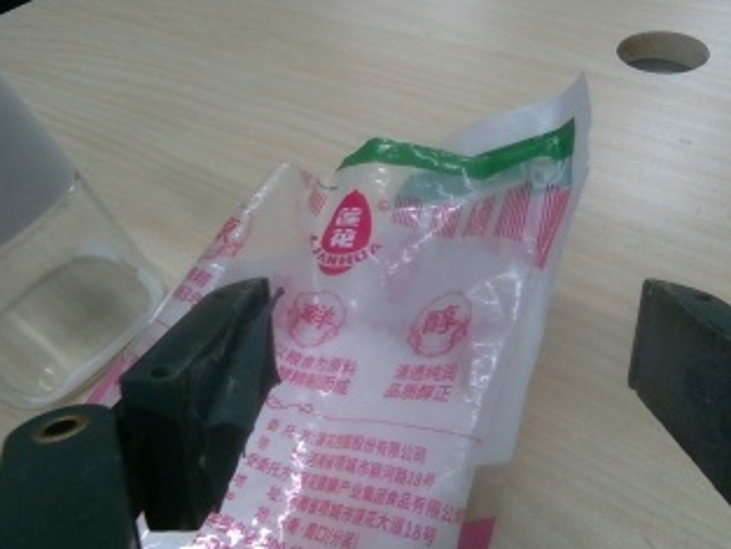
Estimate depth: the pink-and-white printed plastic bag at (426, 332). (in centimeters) It's roughly 13.5 centimeters from the lens.
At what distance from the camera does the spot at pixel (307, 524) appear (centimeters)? Its depth is about 11.4 centimeters.
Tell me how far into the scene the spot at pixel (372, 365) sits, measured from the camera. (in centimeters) 13.5 centimeters, roughly.
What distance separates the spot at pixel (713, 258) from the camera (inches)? The depth is 7.4 inches.
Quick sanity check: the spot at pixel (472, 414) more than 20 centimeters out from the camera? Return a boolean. false
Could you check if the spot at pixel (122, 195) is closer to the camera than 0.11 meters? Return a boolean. false
